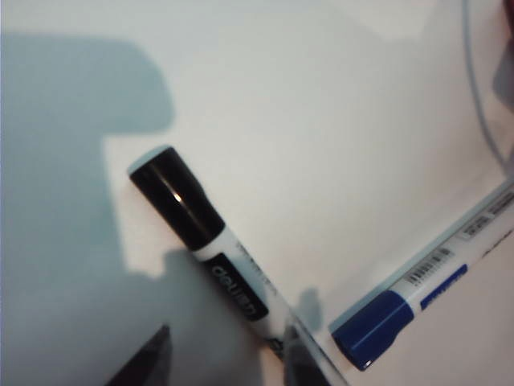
the blue marker at (370, 331) left/right of gripper:
Right
Fingers up or down in cam image for the black cap:
Up
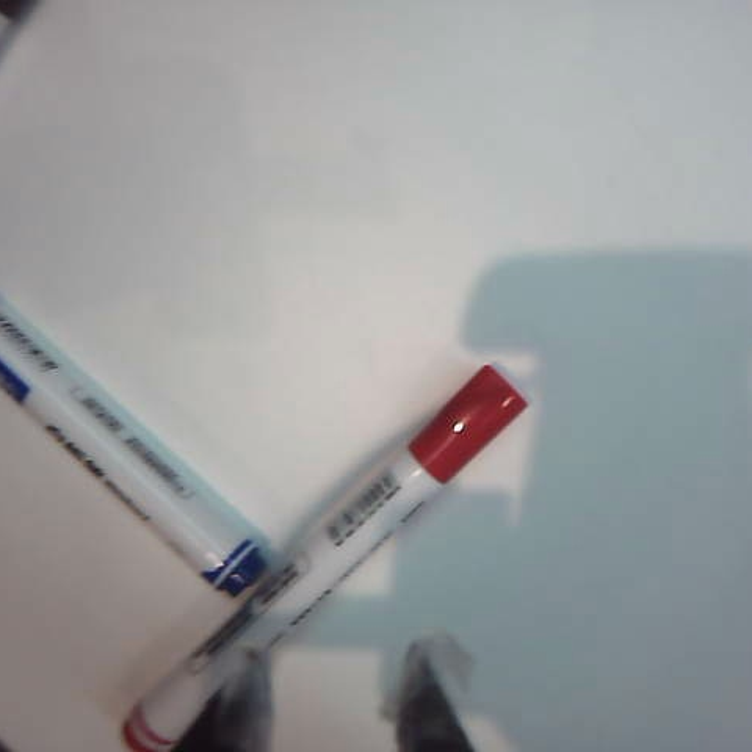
the red cap at (488, 403) left/right of gripper:
Right
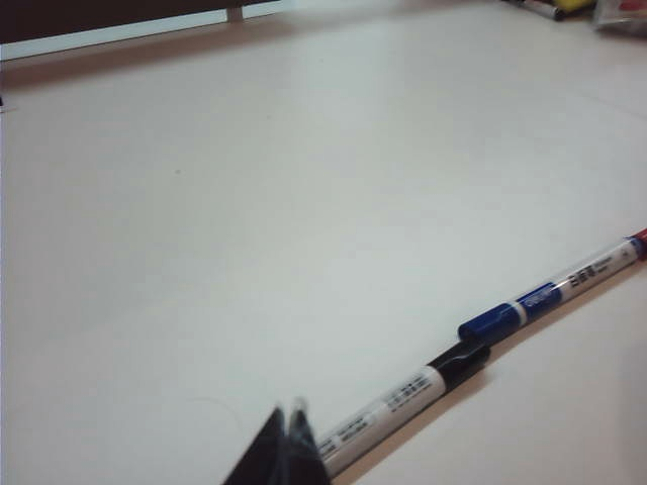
the black cap at (457, 364) left/right of gripper:
Right
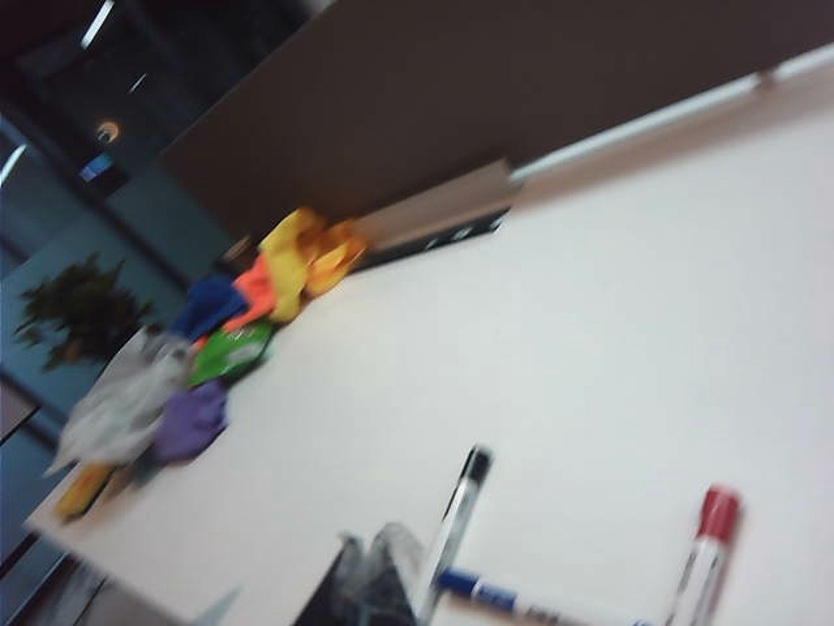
the red cap at (719, 511) left/right of gripper:
Right
